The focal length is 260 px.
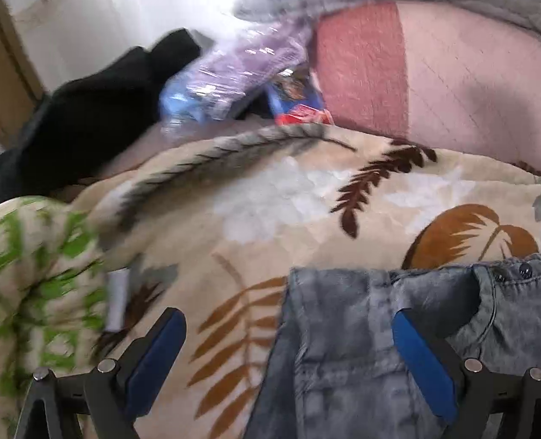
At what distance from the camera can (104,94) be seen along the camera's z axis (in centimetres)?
30.2

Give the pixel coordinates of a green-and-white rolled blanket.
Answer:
[11, 285]

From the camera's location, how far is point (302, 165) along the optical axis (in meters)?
0.254

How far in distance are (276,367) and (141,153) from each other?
1.151ft

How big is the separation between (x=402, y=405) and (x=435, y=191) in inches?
7.64

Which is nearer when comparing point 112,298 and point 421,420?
point 421,420

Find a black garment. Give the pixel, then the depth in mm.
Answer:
(88, 114), 284 mm

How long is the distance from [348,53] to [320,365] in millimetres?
291

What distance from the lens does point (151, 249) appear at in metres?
0.232

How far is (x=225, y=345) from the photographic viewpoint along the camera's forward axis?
170 millimetres

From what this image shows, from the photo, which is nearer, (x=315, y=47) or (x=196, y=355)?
(x=196, y=355)

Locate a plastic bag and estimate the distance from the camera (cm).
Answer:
(237, 72), 27.5 cm

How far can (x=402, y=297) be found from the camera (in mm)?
144

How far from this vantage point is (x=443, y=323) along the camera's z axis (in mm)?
127

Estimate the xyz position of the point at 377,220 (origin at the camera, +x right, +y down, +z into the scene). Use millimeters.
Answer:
(92, 0, 213)

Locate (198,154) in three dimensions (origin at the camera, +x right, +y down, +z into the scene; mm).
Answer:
(-68, -61, 233)

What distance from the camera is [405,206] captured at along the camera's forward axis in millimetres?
214

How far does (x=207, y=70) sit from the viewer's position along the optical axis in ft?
0.937

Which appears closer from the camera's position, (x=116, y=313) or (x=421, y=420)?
(x=421, y=420)

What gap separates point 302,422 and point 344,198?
18.8cm
